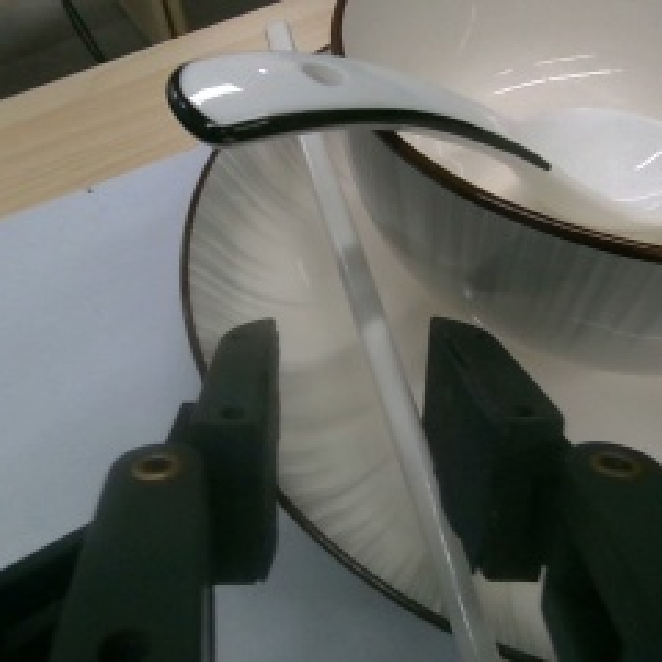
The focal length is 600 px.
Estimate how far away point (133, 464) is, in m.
0.068
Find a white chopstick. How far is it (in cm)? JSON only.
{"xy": [448, 555], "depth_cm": 8.7}
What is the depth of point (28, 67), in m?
1.414
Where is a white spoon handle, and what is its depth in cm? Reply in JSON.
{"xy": [244, 95], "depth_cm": 7.9}
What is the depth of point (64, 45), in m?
1.449
